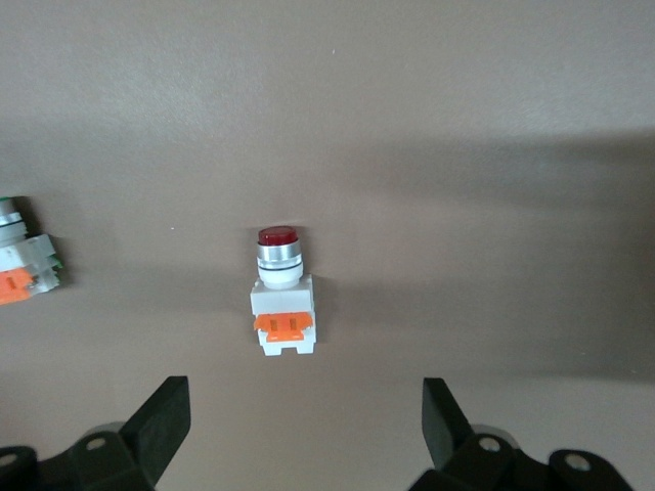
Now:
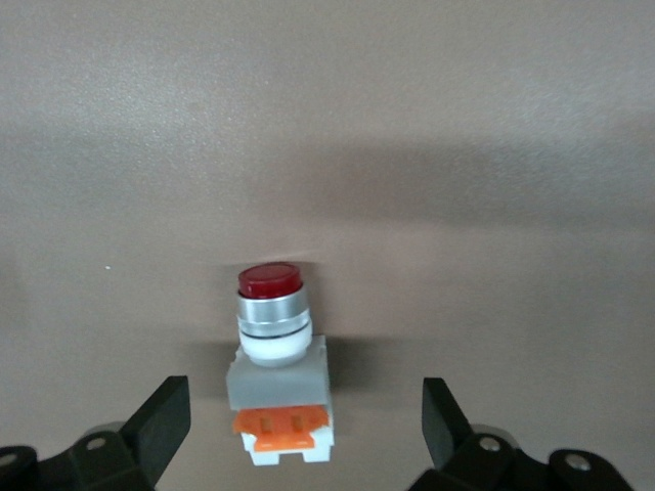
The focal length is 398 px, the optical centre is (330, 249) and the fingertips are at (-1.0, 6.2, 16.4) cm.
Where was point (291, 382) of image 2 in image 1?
[290, 298]
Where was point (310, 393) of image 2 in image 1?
[302, 304]
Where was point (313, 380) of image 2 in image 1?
[304, 296]
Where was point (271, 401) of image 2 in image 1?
[277, 309]
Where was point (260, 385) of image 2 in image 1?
[271, 299]
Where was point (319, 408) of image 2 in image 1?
[307, 314]
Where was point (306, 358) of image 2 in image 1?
[299, 284]
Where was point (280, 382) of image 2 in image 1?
[283, 297]
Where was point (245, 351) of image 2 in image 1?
[261, 278]
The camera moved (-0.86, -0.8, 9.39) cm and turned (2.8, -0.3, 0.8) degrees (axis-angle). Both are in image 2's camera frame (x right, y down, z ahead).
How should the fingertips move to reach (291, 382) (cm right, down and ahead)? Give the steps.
Match in image 1: (290, 298)
Lens distortion: small
Without the rotation = (290, 298) rotated by (-2.8, 0.3, -0.8) degrees = (293, 318)
Shift in y = 318 − 382 = -64 px
Pixels from centre = 318 − 249 = 69 px
Depth = (focal length × move down − pixels from centre × move ahead) / shift = (398 × (-0.8) − 69 × 9.39) / (-64) = (-318.4 − 647.91) / (-64) = -966.31 / (-64) = 15.1 cm
Right of the camera = (x − centre x) × depth / focal length = (291 − 330) × 15.1 / 398 = -1.5 cm
Down from the camera = (y − centre y) × depth / focal length = (382 − 249) × 15.1 / 398 = 5.0 cm
Offset = (right, down, depth) − fingertips = (-1.5, 5.0, 15.1) − (-1.0, 6.2, 16.4) = (-0.5, -1.2, -1.3) cm
Would closing now pinch that exact spot? maybe
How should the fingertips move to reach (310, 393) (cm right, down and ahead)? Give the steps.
Match in image 1: (302, 304)
Lens distortion: small
Without the rotation = (302, 304) rotated by (-2.8, 0.3, -0.8) degrees = (305, 324)
Shift in y = 324 − 393 = -69 px
Pixels from centre = 324 − 249 = 75 px
Depth = (focal length × move down − pixels from centre × move ahead) / shift = (398 × (-0.8) − 75 × 9.39) / (-69) = (-318.4 − 704.25) / (-69) = -1022.65 / (-69) = 14.8 cm
Right of the camera = (x − centre x) × depth / focal length = (310 − 330) × 14.8 / 398 = -0.7 cm
Down from the camera = (y − centre y) × depth / focal length = (393 − 249) × 14.8 / 398 = 5.4 cm
Offset = (right, down, depth) − fingertips = (-0.7, 5.4, 14.8) − (-1.0, 6.2, 16.4) = (0.3, -0.8, -1.6) cm
Would closing now pinch that exact spot? yes
